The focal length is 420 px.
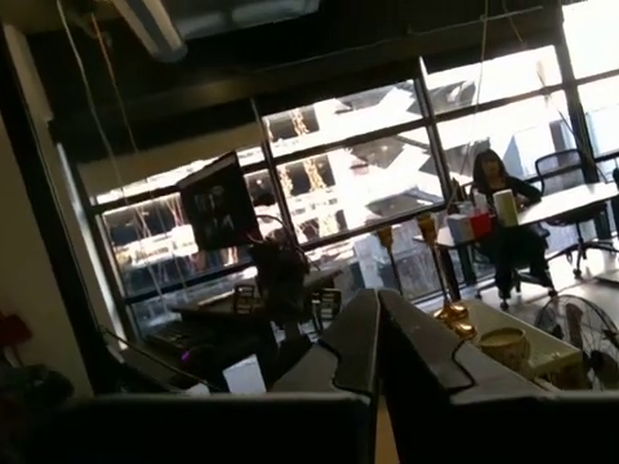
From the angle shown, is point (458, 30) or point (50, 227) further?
point (458, 30)

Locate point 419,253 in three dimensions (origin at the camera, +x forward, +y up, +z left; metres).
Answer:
(4.160, -0.215, -1.122)

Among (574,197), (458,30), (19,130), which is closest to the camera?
(19,130)

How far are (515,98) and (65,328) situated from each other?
4751mm

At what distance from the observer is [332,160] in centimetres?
416.9

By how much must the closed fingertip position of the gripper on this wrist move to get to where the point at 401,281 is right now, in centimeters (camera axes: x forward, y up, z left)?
(403.6, -48.0, -91.4)

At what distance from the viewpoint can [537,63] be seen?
4154 mm

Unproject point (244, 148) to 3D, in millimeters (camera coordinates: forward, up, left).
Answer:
(4139, 810, 623)

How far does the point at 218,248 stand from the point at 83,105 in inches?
116.20

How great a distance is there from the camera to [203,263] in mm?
3989

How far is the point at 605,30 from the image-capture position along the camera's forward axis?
4119 mm

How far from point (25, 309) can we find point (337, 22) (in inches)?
147.69

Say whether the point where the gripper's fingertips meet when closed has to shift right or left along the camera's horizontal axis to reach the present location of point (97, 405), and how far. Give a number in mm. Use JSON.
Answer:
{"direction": "left", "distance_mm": 37}

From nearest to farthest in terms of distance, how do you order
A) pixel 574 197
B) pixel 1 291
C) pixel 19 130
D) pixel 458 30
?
pixel 19 130
pixel 574 197
pixel 1 291
pixel 458 30

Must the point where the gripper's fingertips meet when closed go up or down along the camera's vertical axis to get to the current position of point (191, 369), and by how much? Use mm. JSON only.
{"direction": "down", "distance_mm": 369}

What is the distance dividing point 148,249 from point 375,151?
2.37 meters

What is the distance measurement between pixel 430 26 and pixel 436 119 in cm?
90.0

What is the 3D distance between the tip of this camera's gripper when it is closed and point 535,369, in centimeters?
48.5

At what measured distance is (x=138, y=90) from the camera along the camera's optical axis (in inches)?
154.32

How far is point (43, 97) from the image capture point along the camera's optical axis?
3862mm

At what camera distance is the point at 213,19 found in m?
3.33

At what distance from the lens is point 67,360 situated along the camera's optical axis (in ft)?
11.94

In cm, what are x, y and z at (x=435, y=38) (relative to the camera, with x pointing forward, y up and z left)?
(404.4, 192.6, -125.1)

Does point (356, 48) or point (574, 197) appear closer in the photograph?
point (574, 197)

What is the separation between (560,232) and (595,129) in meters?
1.33

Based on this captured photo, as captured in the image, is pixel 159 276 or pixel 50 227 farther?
pixel 159 276

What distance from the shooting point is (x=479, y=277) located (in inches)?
148.70
